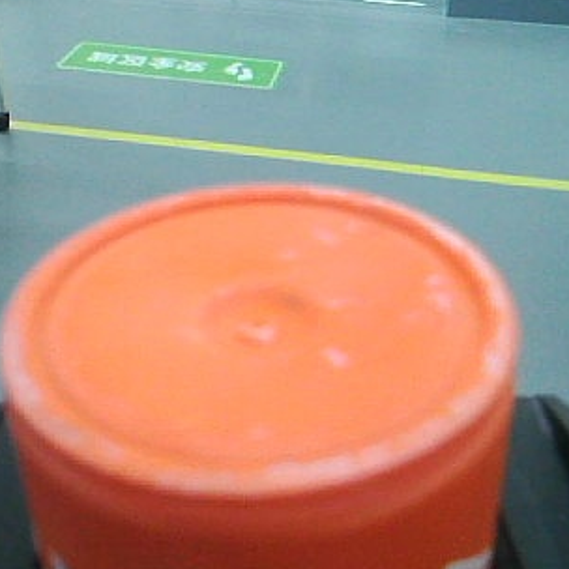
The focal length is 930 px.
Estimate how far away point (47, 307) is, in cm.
8.3
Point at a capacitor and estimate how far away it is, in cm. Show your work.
Location: (259, 410)
Endpoints: (12, 437), (510, 437)
Size in pixels = 510 - 12 = 498 px
True size ≈ 4.0 cm
Distance from the camera = focal length * true size / size in pixels = 930 * 4.0 / 498 = 7.5 cm
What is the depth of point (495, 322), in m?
0.08
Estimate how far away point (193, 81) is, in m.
3.13
